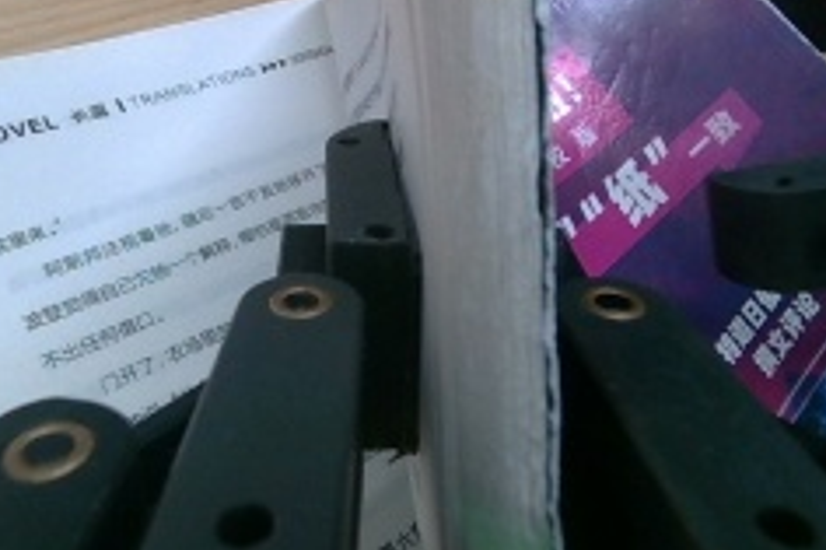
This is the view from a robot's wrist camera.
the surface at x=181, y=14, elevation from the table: 0 millimetres.
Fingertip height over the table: 36 millimetres.
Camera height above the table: 119 millimetres.
